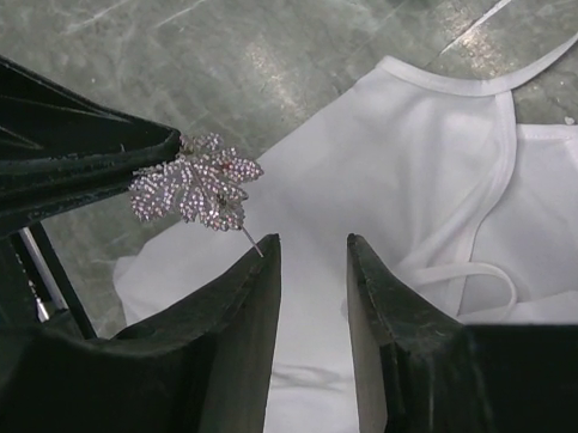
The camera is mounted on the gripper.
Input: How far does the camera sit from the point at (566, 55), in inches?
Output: 8.6 inches.
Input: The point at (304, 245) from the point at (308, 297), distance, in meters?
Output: 0.032 meters.
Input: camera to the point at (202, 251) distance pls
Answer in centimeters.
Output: 32.6 centimeters.
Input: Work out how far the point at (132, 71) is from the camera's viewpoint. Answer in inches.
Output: 13.6 inches.
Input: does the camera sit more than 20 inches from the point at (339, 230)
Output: Nope.
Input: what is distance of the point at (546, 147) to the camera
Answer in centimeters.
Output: 22.4 centimeters.
